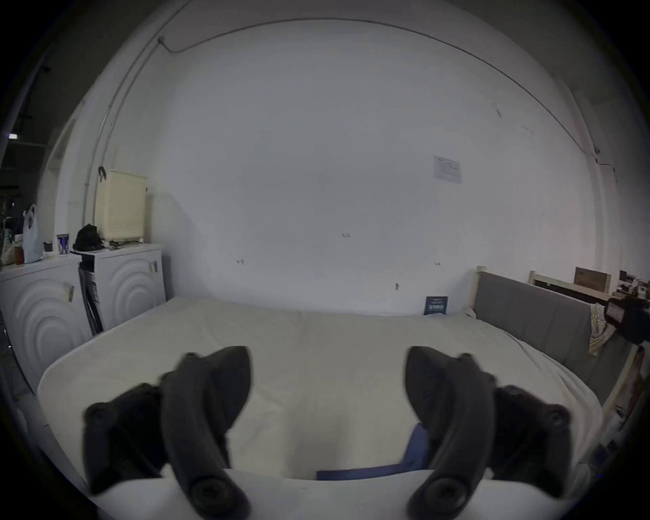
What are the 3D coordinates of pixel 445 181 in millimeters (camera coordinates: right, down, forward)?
(788, -519, 1047)

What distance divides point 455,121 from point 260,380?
1.887 meters

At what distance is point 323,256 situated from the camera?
44.22 inches

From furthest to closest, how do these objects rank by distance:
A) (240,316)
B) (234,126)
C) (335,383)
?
(234,126) → (240,316) → (335,383)

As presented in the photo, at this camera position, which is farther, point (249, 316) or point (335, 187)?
point (335, 187)

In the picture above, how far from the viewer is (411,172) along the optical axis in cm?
104.8

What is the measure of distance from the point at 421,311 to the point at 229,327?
3.744 feet

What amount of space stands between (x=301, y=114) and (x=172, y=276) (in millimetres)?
1479

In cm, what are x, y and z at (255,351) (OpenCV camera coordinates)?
(-26.2, 33.9, 63.8)

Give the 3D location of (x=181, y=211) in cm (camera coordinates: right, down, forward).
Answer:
(-103.7, -35.3, 111.4)

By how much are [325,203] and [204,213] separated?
0.812 m

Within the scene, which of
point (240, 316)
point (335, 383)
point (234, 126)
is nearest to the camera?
point (335, 383)

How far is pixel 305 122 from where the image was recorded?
1.020m

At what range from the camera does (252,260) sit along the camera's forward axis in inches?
44.81

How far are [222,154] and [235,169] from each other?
0.172 m

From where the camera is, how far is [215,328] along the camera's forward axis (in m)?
0.747

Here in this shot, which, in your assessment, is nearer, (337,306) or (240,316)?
(240,316)

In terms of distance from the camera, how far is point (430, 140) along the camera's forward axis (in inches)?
39.80

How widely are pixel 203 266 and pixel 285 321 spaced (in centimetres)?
72.8

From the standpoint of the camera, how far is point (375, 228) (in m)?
1.098

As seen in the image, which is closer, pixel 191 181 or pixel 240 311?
pixel 240 311

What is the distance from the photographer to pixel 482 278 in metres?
0.980

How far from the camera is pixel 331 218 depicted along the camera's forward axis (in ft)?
3.599
